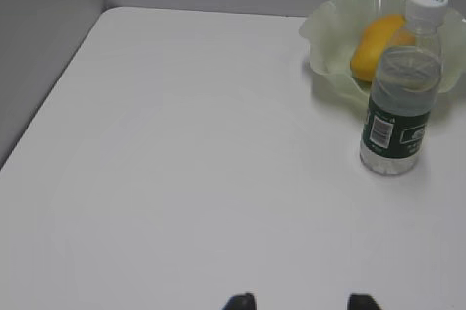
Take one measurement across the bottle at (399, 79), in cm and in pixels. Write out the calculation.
Physical size ≈ 5.4 cm
Edges: (376, 72), (437, 90)
Apparent size = sqrt((437 - 376)^2 + (90 - 72)^2) = 64 px
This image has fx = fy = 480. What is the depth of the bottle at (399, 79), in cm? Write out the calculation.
Distance from the camera = focal length * physical size / apparent size = 480 * 5.4 / 64 = 40.5 cm
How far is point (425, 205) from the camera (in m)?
0.462
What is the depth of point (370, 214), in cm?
45.3
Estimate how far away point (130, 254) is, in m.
0.416
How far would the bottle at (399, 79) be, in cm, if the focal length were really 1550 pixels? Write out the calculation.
Distance from the camera = focal length * physical size / apparent size = 1550 * 5.4 / 64 = 130.8 cm
